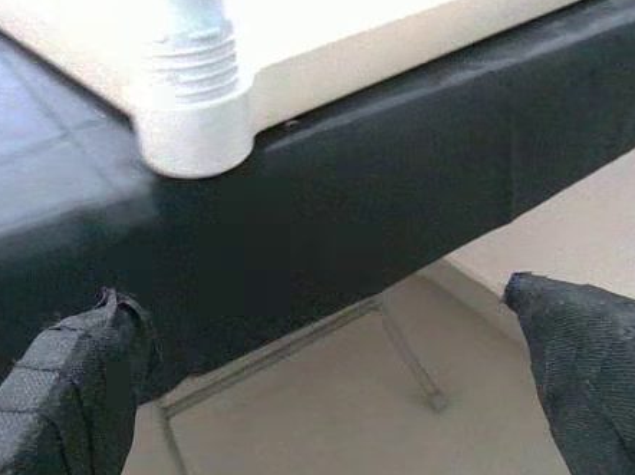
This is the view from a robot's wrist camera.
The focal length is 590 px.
range point column 418, row 85 to point column 609, row 65 (cm):
17
point column 418, row 85 distance from lens (cm):
32
depth to point column 124, row 158 (cm):
26
measured depth of point column 171, row 89 (cm):
21
lens-to-point column 609, row 65 distance (cm):
40
point column 124, row 158 ↔ point column 604, row 428 distance (cm):
23
sensor-to-point column 599, row 58 distance (cm):
39
